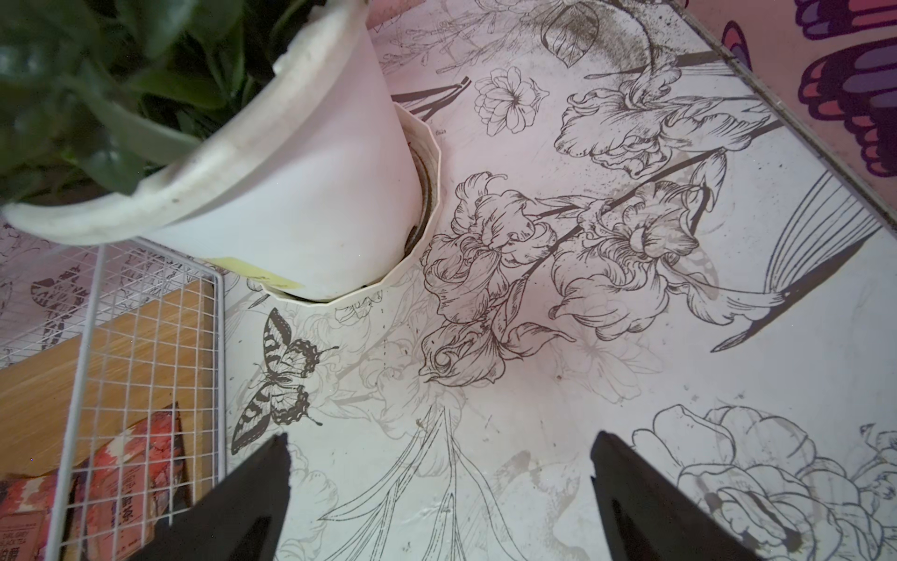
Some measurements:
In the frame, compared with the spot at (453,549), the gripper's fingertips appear higher.
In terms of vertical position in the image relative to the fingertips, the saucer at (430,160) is further up.
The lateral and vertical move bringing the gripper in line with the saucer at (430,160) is 0.010 m left and 0.054 m up.
